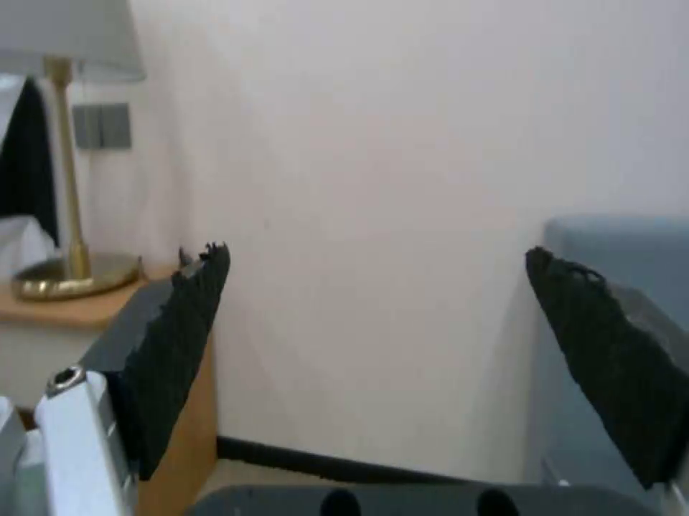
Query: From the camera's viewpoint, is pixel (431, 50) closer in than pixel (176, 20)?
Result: yes
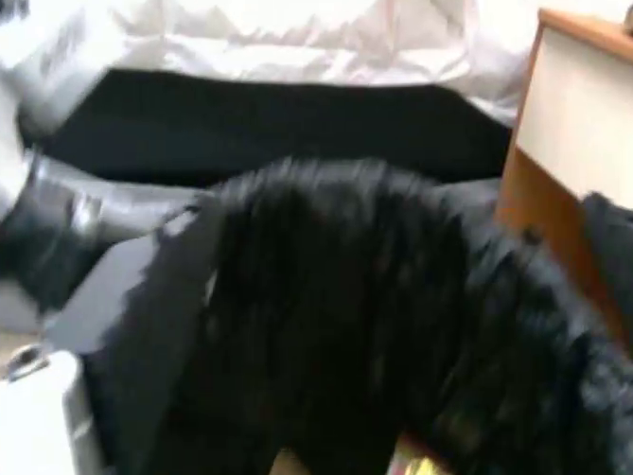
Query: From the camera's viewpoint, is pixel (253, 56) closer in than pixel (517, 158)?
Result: yes
